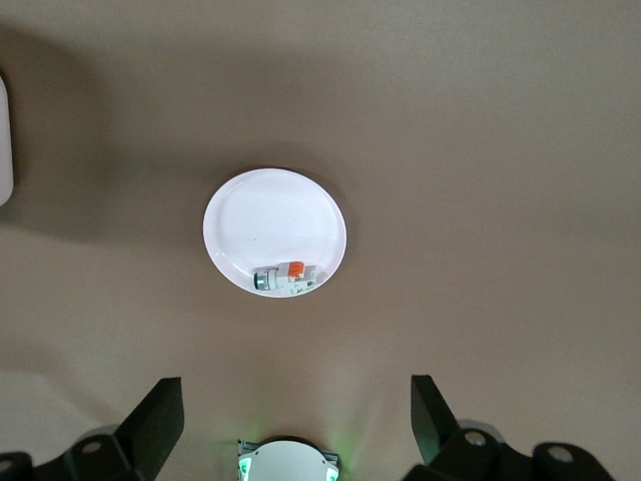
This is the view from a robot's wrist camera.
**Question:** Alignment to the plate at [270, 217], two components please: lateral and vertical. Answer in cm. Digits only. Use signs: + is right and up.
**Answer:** (-5.3, +5.1)

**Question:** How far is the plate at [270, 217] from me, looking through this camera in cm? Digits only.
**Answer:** 50.1

